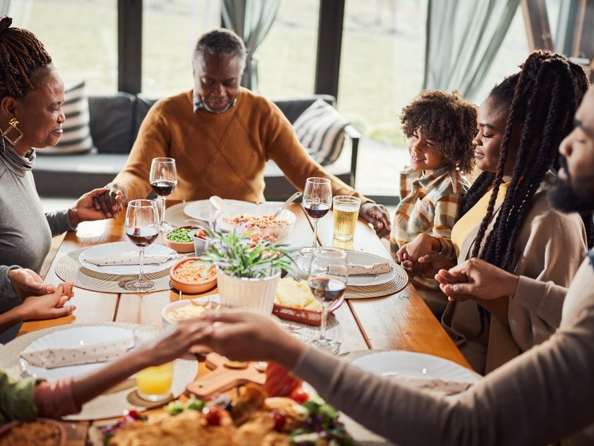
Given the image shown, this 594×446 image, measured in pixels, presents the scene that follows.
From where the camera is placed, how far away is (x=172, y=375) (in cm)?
119

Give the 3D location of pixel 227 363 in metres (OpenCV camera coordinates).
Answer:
(-0.13, 0.27, 1.31)

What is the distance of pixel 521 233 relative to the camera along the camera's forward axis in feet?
5.90

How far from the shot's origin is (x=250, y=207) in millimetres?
2309

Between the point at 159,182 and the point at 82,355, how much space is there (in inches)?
37.9

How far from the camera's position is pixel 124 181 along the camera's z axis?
2.57 m

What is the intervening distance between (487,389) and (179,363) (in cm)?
56

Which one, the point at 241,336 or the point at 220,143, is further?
the point at 220,143

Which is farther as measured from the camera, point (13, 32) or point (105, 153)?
point (105, 153)

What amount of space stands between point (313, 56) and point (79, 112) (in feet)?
9.03

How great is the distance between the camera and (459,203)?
2.27 meters

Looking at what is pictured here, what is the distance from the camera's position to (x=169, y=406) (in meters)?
1.14

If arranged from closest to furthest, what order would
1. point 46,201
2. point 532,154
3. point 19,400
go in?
point 19,400 < point 532,154 < point 46,201

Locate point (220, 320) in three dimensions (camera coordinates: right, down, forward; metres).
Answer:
(-0.13, 0.16, 1.15)

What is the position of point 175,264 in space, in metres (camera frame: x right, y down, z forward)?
(-0.32, 0.11, 1.77)

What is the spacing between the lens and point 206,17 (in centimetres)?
524

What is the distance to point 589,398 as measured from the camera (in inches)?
40.9

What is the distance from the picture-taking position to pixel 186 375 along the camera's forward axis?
1.26 metres

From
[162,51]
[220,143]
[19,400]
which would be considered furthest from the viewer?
[162,51]

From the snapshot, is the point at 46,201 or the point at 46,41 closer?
the point at 46,201

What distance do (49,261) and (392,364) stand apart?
249cm

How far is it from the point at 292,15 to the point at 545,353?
4.92 m

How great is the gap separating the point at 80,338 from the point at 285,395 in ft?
1.49
